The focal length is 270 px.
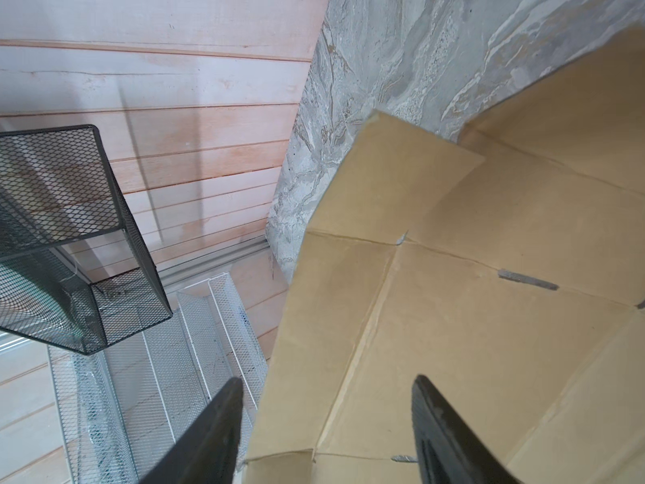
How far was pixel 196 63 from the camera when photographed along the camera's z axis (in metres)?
0.302

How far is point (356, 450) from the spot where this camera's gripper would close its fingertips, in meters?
0.146

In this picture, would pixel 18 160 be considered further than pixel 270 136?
No

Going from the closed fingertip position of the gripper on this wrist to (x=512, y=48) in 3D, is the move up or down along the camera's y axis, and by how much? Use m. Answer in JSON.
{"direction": "up", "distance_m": 0.173}

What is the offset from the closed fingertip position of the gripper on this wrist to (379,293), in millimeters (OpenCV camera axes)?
(33, -21, 64)

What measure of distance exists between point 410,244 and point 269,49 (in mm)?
304

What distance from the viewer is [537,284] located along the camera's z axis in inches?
6.77

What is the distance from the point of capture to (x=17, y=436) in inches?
19.27

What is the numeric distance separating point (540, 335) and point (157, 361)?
0.655 metres

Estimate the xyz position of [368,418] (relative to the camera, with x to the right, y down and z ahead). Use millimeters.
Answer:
(33, 118, 194)

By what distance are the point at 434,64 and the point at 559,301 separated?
0.195 metres

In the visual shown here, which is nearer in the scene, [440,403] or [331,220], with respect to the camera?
[440,403]

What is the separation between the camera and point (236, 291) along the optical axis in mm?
593

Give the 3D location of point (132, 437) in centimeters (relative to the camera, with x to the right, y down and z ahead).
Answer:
(-35.9, 34.7, 52.4)

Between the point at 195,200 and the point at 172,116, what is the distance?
0.184m

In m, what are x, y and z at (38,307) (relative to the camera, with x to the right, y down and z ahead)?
(-0.327, 0.070, 0.317)

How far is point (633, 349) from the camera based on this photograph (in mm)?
175

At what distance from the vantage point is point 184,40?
0.912ft

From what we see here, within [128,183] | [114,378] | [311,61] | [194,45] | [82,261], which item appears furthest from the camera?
[114,378]

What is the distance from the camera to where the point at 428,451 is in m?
0.082

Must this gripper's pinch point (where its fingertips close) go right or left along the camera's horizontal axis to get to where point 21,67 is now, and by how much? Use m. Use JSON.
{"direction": "left", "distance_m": 0.267}

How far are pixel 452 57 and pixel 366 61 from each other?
3.93 inches

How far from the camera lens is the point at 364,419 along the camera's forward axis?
7.61 inches

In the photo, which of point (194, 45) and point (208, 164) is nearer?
point (194, 45)

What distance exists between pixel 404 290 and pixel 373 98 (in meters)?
0.216

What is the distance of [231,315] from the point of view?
0.562m

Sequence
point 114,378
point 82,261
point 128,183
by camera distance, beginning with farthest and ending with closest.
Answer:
point 114,378
point 82,261
point 128,183
